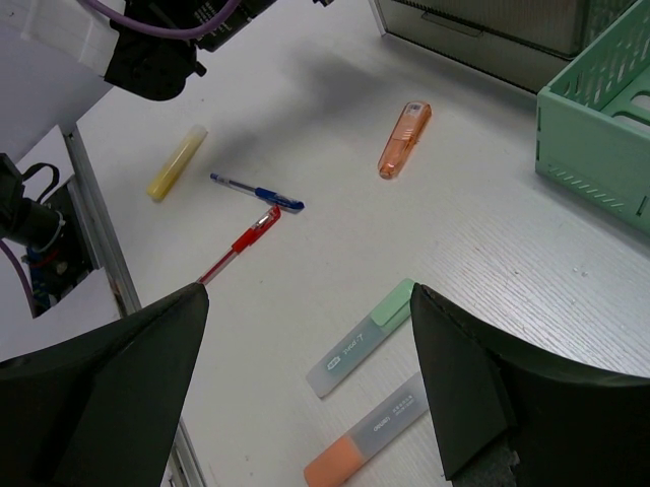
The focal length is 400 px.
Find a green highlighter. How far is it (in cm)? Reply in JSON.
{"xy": [391, 311], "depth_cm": 31.2}
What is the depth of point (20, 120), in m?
0.728
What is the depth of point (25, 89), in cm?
70.5
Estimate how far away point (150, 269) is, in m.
0.473
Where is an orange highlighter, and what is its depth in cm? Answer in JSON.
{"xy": [416, 114], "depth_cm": 38.8}
